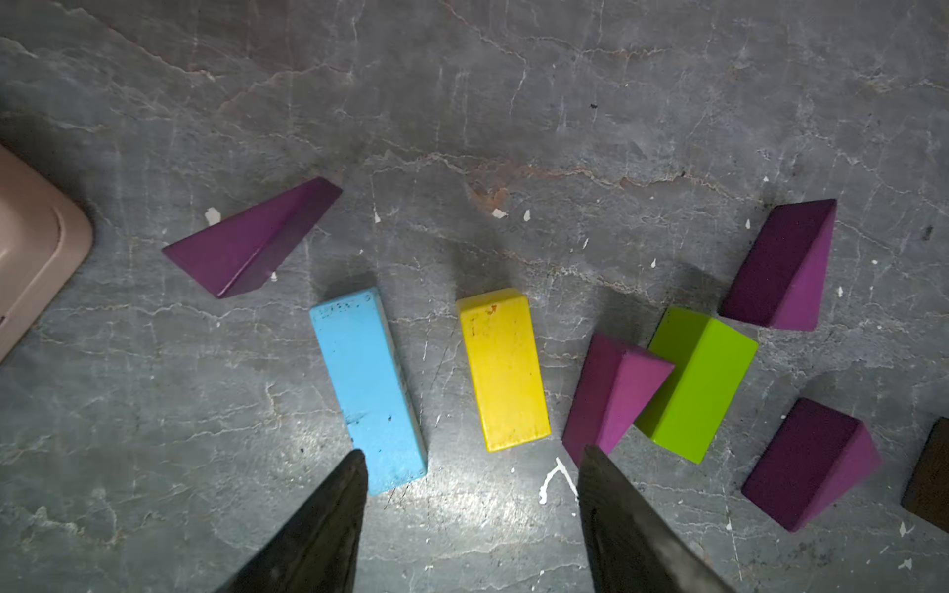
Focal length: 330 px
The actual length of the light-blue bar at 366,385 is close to 86 mm.
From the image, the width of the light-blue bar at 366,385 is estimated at 29 mm.
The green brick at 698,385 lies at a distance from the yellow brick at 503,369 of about 91 mm.
